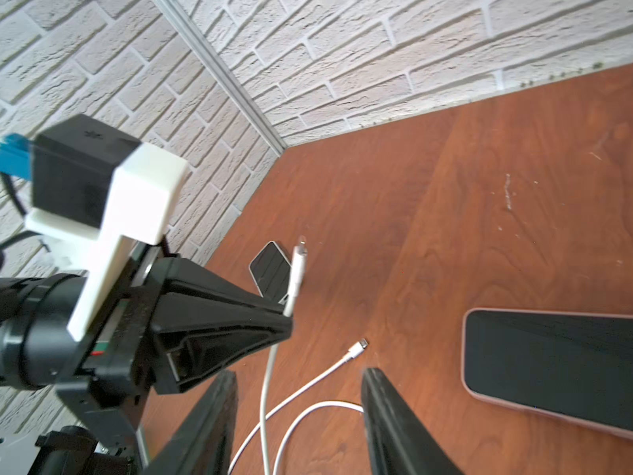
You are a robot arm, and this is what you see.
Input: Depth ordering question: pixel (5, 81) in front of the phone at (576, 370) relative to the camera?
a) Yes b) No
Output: b) No
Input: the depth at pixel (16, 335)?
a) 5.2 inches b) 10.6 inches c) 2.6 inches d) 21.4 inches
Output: a) 5.2 inches
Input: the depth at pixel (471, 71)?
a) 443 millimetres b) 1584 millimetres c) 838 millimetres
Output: a) 443 millimetres
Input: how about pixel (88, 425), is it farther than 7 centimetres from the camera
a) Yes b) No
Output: a) Yes
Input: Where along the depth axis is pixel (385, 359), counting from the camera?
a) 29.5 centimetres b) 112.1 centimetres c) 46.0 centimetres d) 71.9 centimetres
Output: a) 29.5 centimetres
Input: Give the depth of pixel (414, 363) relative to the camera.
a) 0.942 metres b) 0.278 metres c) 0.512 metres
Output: b) 0.278 metres
